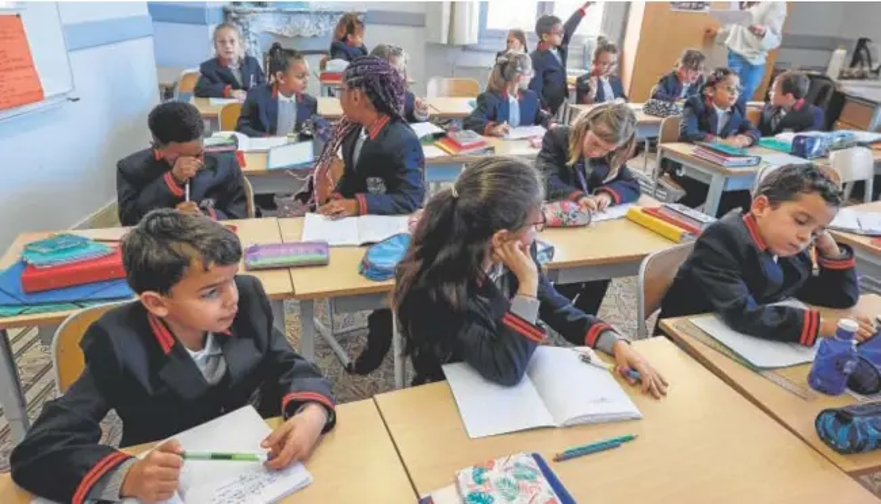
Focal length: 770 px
- Can you estimate how long the pencil case near (286, 255) is? Report lengths in meters. Leave out the unit.
= 0.20
- Along the viewing direction, how far away is the girl wearing glasses near (489, 282)? Report lengths in meters. Leave out the unit.
= 1.45
- What distance is the pencil case near (286, 255) from the camera at? Report lengths in meters. Leave out the unit.
= 1.83
